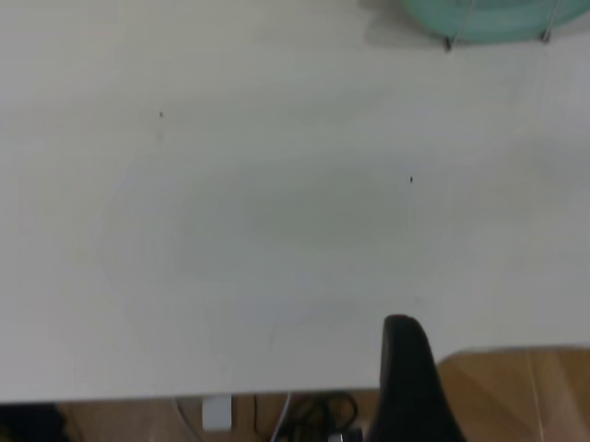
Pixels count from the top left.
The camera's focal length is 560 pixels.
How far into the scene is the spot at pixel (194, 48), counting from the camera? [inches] 20.0 inches
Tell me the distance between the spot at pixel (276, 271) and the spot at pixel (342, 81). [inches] 7.0 inches
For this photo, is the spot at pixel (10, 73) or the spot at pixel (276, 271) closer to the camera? The spot at pixel (276, 271)
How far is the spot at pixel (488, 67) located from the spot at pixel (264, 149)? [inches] 8.0 inches
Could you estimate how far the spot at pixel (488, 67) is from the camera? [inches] 19.1 inches
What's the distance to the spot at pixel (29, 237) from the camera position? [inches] 17.9 inches
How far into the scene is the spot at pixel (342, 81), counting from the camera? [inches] 19.2 inches
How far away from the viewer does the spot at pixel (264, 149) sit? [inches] 18.5 inches
